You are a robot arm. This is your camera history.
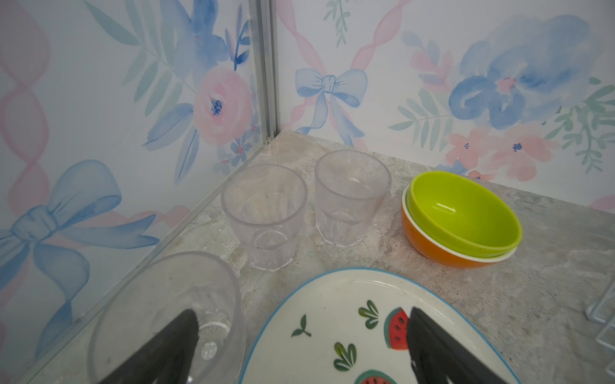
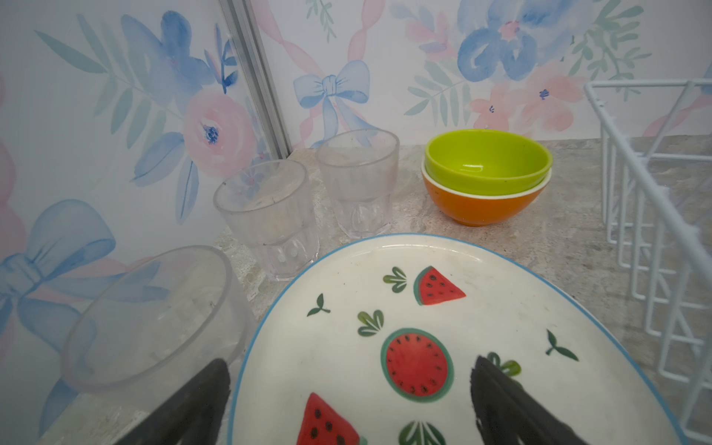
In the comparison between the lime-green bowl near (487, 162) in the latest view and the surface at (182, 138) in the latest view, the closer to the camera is the lime-green bowl near (487, 162) in the latest view.
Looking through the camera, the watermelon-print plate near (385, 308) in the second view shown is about 17.6 centimetres away.
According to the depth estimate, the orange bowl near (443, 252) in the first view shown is 21.7 centimetres from the camera.
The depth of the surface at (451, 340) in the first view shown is 7.2 centimetres.
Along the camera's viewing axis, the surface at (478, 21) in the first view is 29.0 centimetres out.
